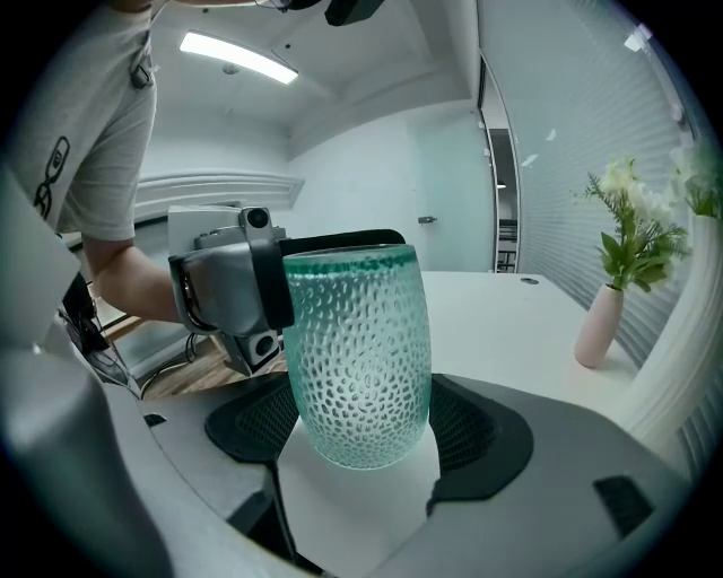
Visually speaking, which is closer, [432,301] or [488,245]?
[432,301]

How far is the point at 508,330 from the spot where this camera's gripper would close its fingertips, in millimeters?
342

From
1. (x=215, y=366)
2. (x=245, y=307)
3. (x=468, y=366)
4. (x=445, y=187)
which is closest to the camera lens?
(x=245, y=307)

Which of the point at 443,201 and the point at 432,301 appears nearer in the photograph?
the point at 432,301

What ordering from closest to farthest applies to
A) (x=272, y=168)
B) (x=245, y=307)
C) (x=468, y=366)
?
(x=245, y=307) < (x=468, y=366) < (x=272, y=168)

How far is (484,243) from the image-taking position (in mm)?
1654

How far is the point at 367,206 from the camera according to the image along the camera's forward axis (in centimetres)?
218.2

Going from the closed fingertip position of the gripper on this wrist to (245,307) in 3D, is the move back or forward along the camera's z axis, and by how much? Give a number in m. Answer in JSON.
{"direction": "back", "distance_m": 0.044}

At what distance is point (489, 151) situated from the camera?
3.994ft

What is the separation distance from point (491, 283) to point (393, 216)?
184.5 centimetres

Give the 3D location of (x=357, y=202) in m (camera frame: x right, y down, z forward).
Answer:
(-0.051, -1.230, 2.231)

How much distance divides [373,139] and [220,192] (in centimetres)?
225.2

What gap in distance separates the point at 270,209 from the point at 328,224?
1.08 m

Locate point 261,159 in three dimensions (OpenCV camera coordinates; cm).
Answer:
(-161.8, -212.3, 212.3)

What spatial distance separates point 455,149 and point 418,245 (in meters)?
1.22

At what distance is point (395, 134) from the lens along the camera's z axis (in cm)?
163.0

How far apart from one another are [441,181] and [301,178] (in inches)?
85.41

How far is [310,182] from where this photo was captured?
2473 mm

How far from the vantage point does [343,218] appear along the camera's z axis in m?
2.42

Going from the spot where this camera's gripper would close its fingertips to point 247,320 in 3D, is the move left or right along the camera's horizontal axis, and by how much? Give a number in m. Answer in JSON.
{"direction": "left", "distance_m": 0.040}

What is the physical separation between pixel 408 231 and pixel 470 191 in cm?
87.2

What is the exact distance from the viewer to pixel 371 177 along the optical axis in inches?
78.78

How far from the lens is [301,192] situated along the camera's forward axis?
263.1cm

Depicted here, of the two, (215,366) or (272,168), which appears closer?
(215,366)

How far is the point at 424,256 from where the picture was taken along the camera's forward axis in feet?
6.80

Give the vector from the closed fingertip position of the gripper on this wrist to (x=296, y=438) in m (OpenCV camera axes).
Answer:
(-0.065, 0.114, 0.041)

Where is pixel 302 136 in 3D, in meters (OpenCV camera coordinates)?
(-1.005, -2.633, 2.219)
